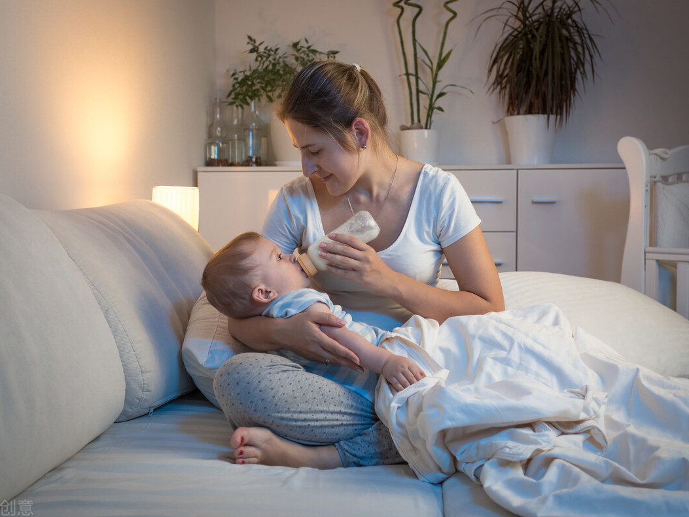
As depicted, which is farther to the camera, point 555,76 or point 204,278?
point 555,76

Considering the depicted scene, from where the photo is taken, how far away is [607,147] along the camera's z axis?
3223 millimetres

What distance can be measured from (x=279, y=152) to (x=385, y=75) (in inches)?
30.4

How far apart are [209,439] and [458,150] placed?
260cm

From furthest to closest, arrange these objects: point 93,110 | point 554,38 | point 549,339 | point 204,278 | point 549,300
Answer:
1. point 554,38
2. point 93,110
3. point 549,300
4. point 204,278
5. point 549,339

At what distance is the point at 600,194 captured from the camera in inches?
113

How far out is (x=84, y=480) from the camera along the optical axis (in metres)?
0.91

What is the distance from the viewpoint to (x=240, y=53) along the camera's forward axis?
342 centimetres

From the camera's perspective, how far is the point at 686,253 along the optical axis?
1996mm

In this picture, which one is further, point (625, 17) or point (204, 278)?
point (625, 17)

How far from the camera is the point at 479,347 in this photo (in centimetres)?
107

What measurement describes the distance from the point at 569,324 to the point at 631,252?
4.38ft

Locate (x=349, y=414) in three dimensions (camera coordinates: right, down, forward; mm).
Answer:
(9, 275, 1025)

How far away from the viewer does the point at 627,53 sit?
3.15 meters

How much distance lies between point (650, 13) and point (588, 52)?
0.46 meters

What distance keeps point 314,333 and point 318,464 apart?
0.79 feet

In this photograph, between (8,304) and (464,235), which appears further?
(464,235)

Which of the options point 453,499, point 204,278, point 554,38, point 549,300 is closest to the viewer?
point 453,499

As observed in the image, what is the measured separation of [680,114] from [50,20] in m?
3.05

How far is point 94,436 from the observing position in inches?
40.3

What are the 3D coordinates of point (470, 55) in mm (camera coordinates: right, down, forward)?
(719, -1157, 3291)

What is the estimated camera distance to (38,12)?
1.72 metres

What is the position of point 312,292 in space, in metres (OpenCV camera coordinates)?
(-0.07, 0.07, 1.23)
